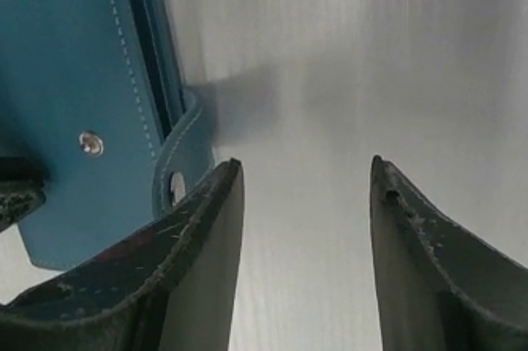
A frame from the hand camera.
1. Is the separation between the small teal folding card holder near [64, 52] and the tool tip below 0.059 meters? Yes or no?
No.
